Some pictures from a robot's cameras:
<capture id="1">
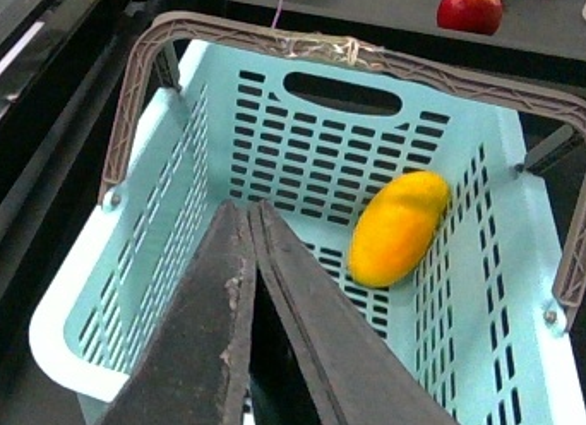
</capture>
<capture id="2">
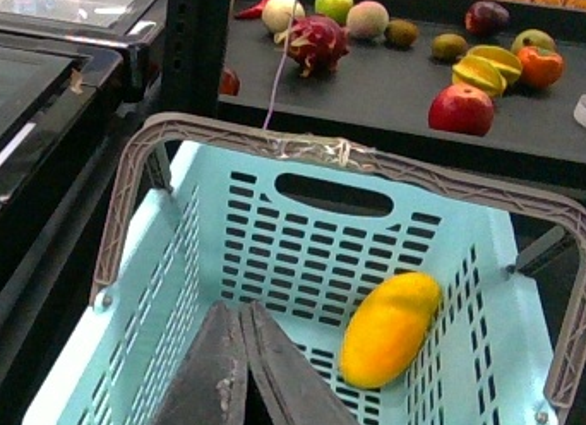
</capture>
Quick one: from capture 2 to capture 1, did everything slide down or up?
up

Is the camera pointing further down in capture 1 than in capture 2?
yes

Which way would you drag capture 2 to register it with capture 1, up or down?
up

